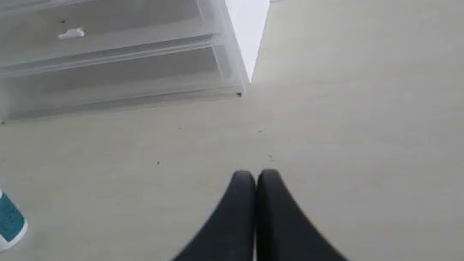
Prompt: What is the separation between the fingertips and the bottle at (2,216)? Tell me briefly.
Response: Distance is 33.5 centimetres.

